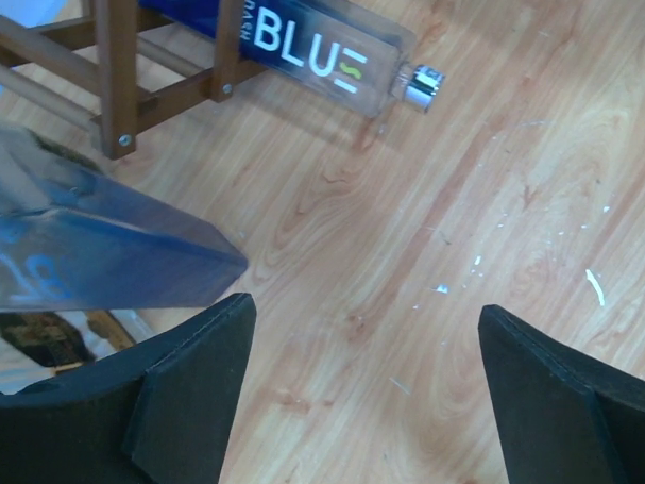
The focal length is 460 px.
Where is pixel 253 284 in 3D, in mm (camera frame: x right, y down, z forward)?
(-63, 40, 433)

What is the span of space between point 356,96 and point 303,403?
26.7cm

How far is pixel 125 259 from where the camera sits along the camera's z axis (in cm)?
25.8

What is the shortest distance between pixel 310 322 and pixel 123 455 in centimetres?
34.5

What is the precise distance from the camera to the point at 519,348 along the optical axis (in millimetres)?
105

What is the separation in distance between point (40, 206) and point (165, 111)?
15.7cm

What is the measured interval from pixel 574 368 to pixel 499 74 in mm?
401

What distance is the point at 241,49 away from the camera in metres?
0.381

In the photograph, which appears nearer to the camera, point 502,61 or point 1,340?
point 1,340

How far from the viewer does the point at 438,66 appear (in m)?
0.433

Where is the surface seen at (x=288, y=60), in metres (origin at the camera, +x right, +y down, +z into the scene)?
(-0.026, -0.144, 0.369)

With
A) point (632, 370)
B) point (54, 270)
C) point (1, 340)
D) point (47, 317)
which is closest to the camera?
point (54, 270)

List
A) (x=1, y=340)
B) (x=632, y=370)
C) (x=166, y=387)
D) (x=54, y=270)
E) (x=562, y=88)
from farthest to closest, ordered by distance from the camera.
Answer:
1. (x=562, y=88)
2. (x=632, y=370)
3. (x=1, y=340)
4. (x=54, y=270)
5. (x=166, y=387)

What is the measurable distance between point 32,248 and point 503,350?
18.5 centimetres

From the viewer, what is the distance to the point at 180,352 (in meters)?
0.099

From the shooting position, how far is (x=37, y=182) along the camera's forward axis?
20.1cm

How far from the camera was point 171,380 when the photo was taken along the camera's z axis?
0.310 feet

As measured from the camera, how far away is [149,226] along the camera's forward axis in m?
0.272

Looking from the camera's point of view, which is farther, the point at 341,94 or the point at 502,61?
the point at 502,61

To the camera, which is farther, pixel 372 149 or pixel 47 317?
pixel 372 149

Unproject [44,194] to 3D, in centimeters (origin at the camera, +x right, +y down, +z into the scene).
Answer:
(-11.3, -1.9, 19.7)

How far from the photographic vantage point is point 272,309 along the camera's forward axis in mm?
427

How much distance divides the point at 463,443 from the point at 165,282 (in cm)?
28.0
